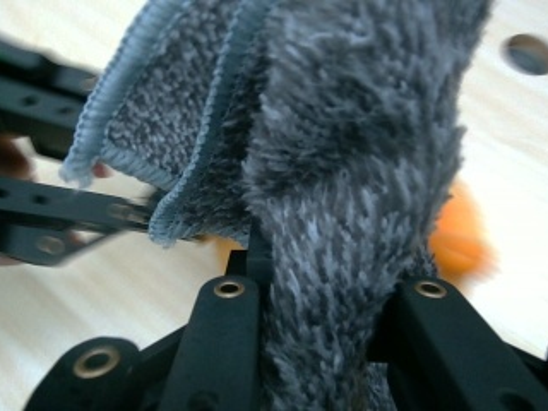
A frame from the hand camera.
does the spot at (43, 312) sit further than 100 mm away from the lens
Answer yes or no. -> Yes.
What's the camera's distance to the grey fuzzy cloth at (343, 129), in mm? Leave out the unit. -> 67
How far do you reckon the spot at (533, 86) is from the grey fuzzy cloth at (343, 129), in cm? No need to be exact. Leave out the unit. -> 35
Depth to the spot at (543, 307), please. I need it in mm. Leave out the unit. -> 257
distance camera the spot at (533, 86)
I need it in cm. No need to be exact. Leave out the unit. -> 33
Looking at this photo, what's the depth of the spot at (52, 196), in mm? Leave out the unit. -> 149
